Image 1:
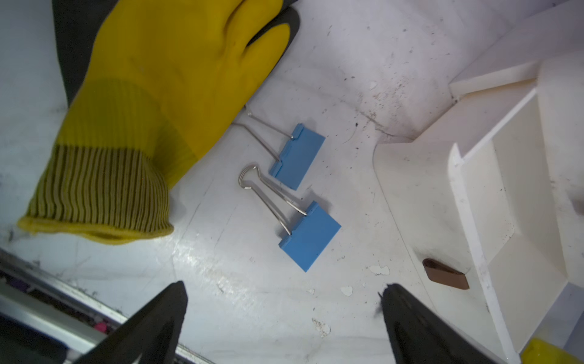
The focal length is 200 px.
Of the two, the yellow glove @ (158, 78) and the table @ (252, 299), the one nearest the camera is the yellow glove.
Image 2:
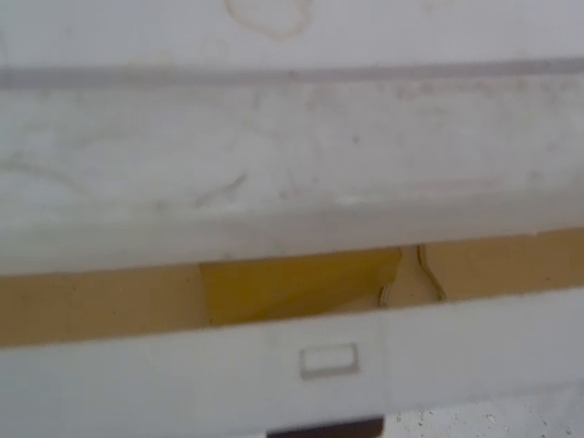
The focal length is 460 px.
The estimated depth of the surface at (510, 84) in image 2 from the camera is 6.2 centimetres.
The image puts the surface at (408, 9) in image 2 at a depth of 6.7 centimetres.
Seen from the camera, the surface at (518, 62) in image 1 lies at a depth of 19.2 centimetres.
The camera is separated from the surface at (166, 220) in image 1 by 14.4 centimetres.
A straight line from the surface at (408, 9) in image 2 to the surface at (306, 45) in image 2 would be 1.8 centimetres long.
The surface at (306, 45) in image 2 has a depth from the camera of 6.2 centimetres.
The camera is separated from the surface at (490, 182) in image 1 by 27.7 centimetres.
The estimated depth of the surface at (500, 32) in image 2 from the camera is 6.7 centimetres.
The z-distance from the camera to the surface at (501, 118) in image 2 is 6.0 centimetres.
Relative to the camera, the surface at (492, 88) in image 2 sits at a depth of 6.2 centimetres.
